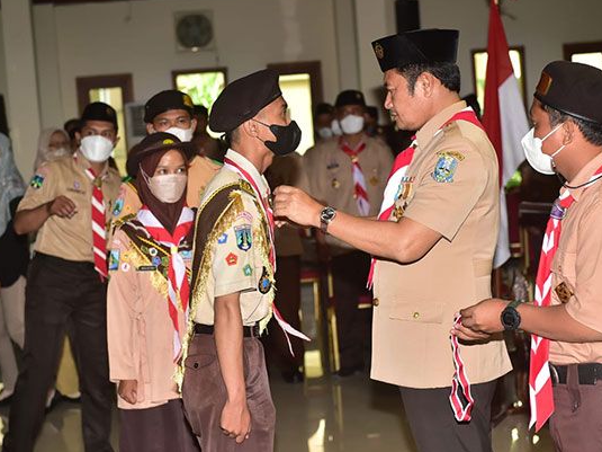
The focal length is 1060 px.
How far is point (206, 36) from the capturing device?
1276 cm

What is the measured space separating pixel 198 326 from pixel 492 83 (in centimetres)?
288

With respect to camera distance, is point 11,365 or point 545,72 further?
point 11,365

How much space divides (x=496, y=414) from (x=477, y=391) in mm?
2612

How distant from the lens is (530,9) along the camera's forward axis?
42.1 feet

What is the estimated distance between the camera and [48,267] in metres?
4.70

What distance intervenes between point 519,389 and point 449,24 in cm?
779

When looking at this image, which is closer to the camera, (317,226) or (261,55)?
(317,226)

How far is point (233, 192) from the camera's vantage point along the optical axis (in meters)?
2.72

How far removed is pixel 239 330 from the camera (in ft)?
8.77

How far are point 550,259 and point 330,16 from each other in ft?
34.9

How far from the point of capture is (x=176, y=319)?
140 inches

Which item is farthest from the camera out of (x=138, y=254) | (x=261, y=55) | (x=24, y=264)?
(x=261, y=55)

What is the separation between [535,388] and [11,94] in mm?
8858

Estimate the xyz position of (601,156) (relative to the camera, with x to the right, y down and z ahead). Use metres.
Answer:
(0.70, -0.16, 2.47)

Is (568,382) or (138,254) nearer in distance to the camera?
(568,382)

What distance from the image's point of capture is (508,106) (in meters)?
5.22

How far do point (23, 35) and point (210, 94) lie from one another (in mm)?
2927

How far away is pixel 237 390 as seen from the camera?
2687mm

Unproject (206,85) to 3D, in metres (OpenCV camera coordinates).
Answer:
(-1.14, -1.70, 12.84)

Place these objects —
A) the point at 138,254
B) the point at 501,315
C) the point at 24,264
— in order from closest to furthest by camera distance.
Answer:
the point at 501,315, the point at 138,254, the point at 24,264

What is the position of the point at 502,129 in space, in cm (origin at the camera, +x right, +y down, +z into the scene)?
(99, -48, 521)

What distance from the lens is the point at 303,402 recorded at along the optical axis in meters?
6.11
